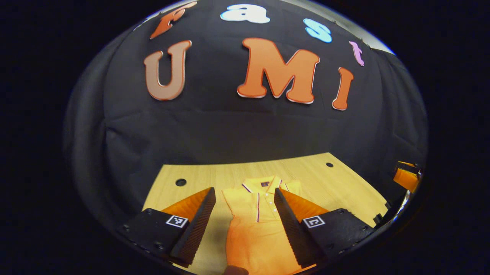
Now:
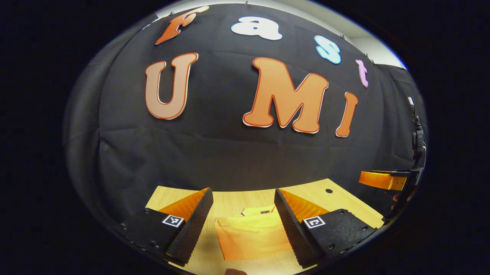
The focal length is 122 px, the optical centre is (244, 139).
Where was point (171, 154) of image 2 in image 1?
[175, 131]
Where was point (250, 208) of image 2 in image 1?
[251, 179]
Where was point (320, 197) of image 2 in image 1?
[321, 170]
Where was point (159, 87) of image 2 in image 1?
[158, 72]
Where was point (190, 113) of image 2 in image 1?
[188, 91]
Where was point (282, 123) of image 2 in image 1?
[275, 94]
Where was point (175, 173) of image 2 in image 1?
[180, 149]
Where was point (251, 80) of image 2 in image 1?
[242, 58]
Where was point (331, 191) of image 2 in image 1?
[332, 165]
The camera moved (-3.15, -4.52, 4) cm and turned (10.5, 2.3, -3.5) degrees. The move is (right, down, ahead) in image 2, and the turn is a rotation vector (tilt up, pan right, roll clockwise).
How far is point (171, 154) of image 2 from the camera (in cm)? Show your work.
In image 1: (175, 131)
Lens distortion: too large to triangulate
Depth ≈ 45.8 cm
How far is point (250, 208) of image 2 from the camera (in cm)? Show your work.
In image 1: (251, 179)
Lens distortion: too large to triangulate
Depth ≈ 47.3 cm
